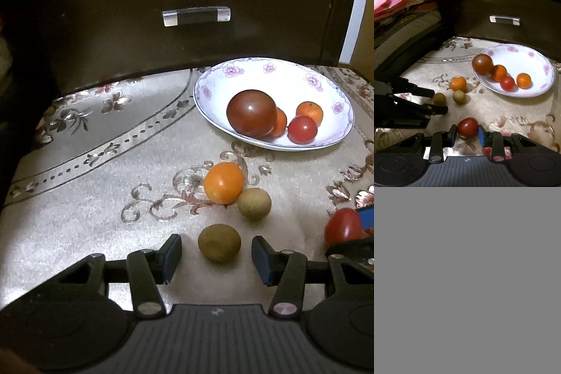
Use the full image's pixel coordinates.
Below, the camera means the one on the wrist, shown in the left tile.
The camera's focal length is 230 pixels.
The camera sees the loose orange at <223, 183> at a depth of 170 millimeters.
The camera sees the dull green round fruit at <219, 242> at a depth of 146 millimeters.
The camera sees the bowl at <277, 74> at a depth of 283 millimeters.
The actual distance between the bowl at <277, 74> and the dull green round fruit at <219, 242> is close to 247 millimeters.
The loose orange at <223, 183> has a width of 29 millimeters.
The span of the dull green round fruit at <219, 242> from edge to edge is 29 millimeters.
